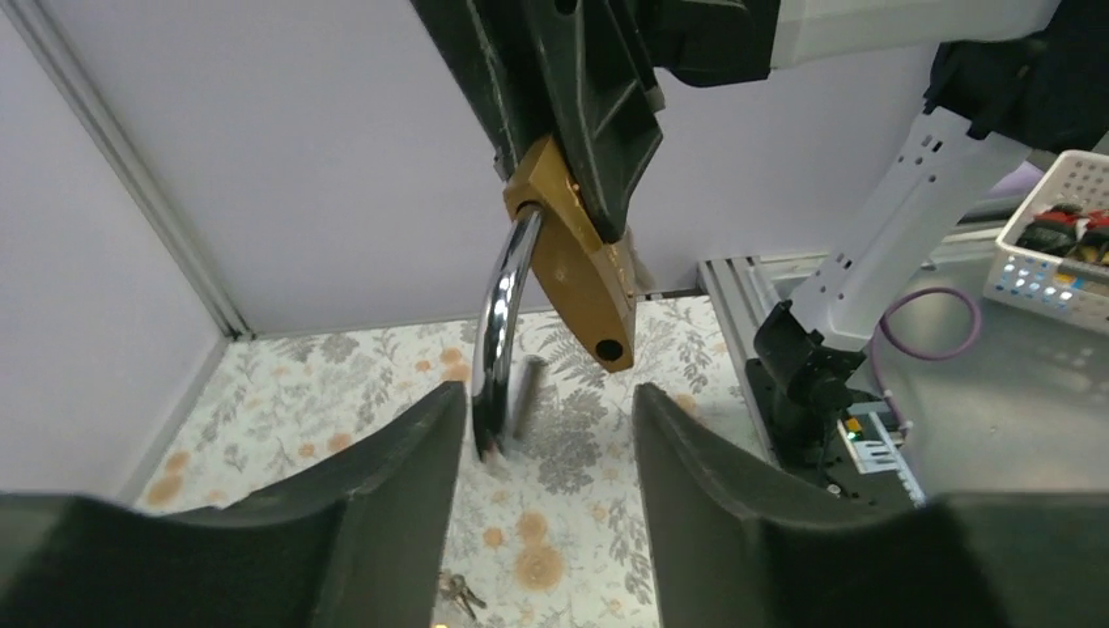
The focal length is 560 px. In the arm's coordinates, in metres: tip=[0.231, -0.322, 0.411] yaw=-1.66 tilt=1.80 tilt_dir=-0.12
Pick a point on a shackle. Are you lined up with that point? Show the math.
Shackle: at (496, 327)
Where the gripper would land, going straight down: below the image
Error right in the image ≈ -0.006 m
Error up in the image ≈ -0.016 m, ignoring height (the point only appears above the landing spot because of the viewpoint)
Image right, in the arm's axes = (cos(yaw), sin(yaw)) = (cos(-1.66), sin(-1.66)) = (-0.089, -0.996)
Image up, in the arm's axes = (-sin(yaw), cos(yaw)) = (0.996, -0.089)
Move = error right × image right + error up × image up = -0.006 × (-0.089, -0.996) + (-0.016) × (0.996, -0.089) = (-0.015, 0.007) m
Target = tip + move = (0.231, -0.322) + (-0.015, 0.007) = (0.216, -0.315) m
Length of the move = √((-0.015)² + 0.007²) = 0.017 m
Lined up (within 0.02 m)? 0.017 < 0.02, so yes
